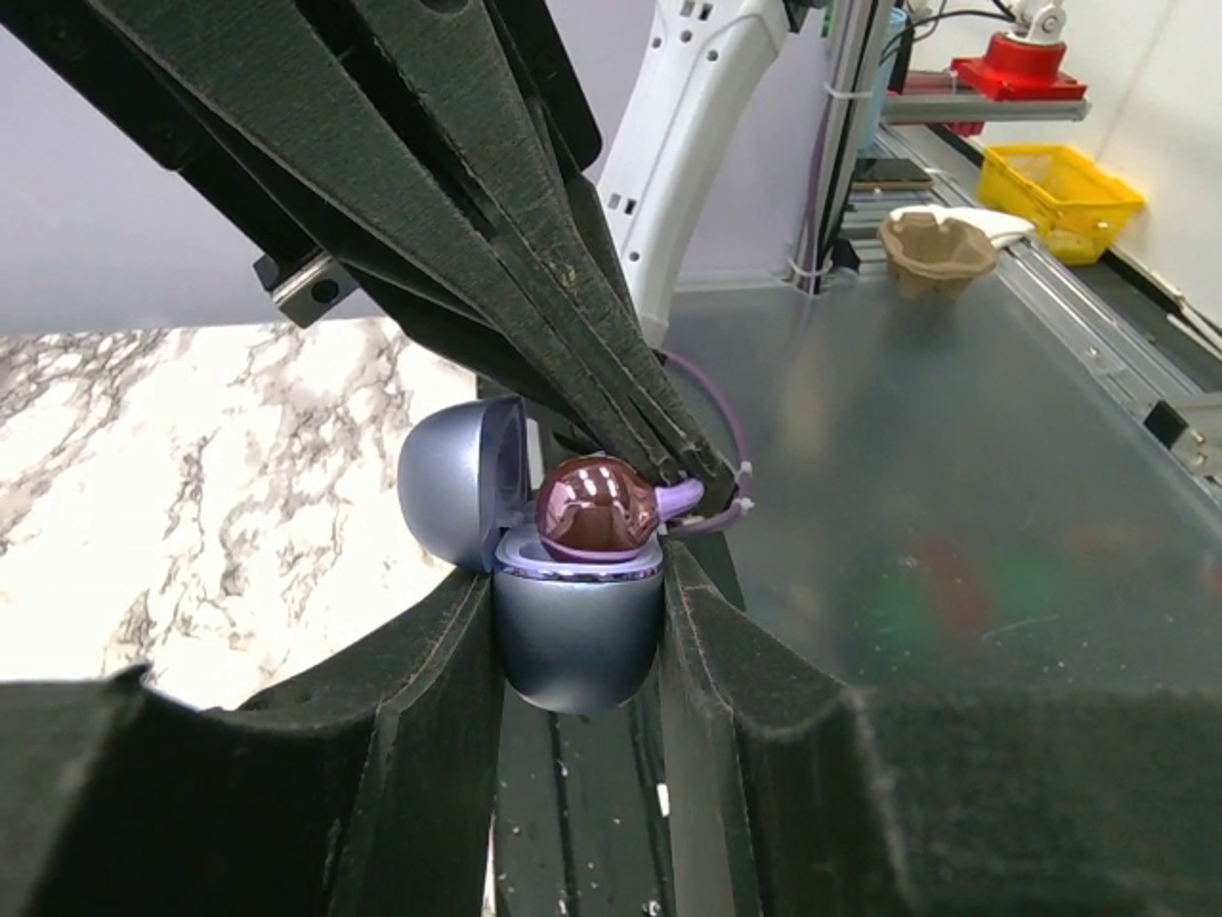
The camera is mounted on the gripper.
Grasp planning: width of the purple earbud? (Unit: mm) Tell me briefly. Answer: Width-wise, the purple earbud comes in at 16 millimetres.
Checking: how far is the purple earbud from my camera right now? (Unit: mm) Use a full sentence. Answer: The distance between the camera and the purple earbud comes out to 111 millimetres.
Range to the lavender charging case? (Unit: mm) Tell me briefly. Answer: The lavender charging case sits 100 millimetres from the camera.
